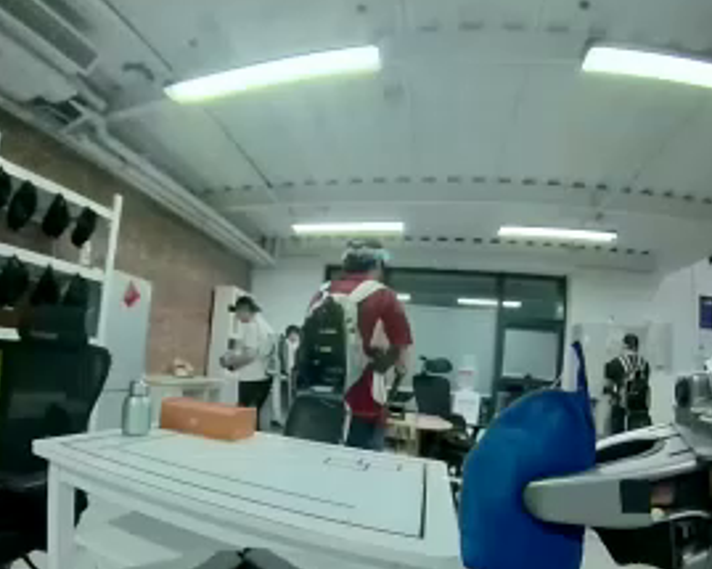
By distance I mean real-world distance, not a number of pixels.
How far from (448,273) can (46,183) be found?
5074 millimetres

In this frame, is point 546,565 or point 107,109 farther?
point 107,109

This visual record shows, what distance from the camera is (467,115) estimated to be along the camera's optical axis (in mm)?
3067

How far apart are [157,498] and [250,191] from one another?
4.247m

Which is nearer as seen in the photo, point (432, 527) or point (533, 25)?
point (432, 527)

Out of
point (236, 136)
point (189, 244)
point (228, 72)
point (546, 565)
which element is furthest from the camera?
point (189, 244)

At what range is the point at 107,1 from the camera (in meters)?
1.790

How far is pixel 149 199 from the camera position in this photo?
3.694 metres

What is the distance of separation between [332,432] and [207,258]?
3.739 metres

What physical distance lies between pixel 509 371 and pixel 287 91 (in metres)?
4.524

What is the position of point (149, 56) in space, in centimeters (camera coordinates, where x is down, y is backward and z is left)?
(-156.4, -229.0, 125.9)

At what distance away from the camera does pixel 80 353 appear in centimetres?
116.9

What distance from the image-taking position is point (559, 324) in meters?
5.533

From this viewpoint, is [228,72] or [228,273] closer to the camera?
[228,72]

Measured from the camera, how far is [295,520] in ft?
1.697

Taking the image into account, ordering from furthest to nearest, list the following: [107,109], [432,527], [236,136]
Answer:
1. [236,136]
2. [107,109]
3. [432,527]

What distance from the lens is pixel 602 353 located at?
486.1 centimetres

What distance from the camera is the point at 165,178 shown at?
3.291 meters

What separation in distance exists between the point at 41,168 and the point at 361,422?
2831mm

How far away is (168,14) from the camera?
78.41 inches

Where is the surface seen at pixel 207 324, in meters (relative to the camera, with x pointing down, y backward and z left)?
(0.480, -4.796, 1.848)

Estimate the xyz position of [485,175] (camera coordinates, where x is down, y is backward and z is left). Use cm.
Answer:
(-105.2, -399.8, -126.8)

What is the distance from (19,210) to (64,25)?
1086 mm
